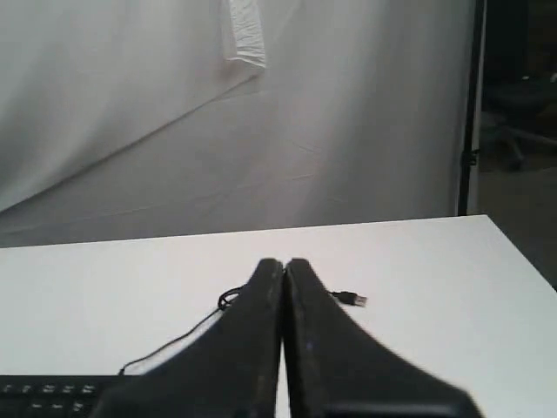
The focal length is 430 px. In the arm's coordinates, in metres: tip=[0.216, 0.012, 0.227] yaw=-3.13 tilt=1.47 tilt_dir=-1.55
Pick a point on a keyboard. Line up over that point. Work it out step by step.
Keyboard: pixel (28, 396)
Spot straight below the gripper: below the image
Gap right in the image ≈ -0.232 m
Gap up in the image ≈ 0.165 m
Image right, in the arm's axes = (cos(yaw), sin(yaw)) = (cos(-3.13), sin(-3.13)) = (-1.000, -0.012)
Image up, in the arm's axes = (-sin(yaw), cos(yaw)) = (0.012, -1.000)
Move = gap right × image right + gap up × image up = -0.232 × (-1.000, -0.012) + 0.165 × (0.012, -1.000) = (0.234, -0.162) m
New position = tip + move = (0.216, 0.012) + (0.234, -0.162) = (0.450, -0.150) m
Distance to move = √(0.234² + (-0.162)²) = 0.285 m
Lined up to begin with (within 0.02 m)? 0.285 ≥ 0.02, so no
